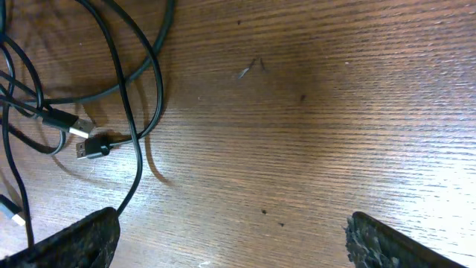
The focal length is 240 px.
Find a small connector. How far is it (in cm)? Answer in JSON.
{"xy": [93, 149], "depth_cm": 17.6}
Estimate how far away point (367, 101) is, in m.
0.110
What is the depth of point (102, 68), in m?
0.161
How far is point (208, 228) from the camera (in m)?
0.167
